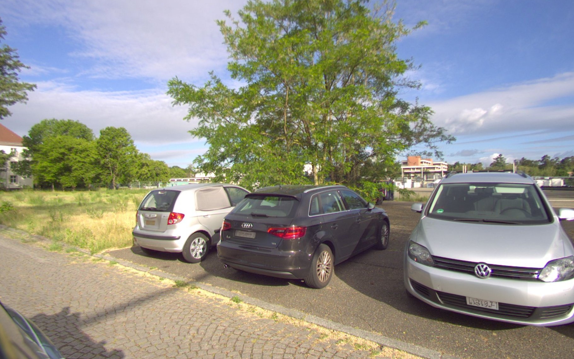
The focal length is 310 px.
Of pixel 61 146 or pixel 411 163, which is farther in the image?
pixel 61 146

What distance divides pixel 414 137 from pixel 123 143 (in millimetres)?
52499

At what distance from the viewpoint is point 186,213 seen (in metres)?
5.84

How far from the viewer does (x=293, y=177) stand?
9.86 m

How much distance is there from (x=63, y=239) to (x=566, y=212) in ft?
34.7

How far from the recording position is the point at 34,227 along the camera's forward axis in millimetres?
9981

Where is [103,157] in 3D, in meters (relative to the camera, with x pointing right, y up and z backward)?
(-32.87, 3.85, -56.08)

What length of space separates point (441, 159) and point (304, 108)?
8.80 m

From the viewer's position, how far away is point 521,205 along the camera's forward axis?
4.73 meters

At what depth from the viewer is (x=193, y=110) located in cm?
1101

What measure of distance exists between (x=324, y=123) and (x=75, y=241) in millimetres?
8668

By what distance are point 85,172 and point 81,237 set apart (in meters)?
60.8

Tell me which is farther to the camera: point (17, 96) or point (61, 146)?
point (61, 146)

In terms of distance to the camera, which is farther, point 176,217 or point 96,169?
point 96,169

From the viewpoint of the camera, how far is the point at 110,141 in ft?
175

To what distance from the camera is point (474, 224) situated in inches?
144

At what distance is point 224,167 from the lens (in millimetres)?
11225

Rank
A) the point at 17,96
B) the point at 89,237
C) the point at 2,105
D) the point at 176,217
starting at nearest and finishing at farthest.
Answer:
the point at 176,217 → the point at 89,237 → the point at 17,96 → the point at 2,105

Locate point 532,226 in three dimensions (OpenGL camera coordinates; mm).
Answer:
(2638, -488, -3428)

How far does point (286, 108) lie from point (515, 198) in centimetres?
748

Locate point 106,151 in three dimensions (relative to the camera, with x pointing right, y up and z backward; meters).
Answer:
(-31.61, 4.78, -54.54)

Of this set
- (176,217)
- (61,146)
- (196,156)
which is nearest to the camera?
(176,217)

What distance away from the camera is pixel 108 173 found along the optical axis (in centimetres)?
5490
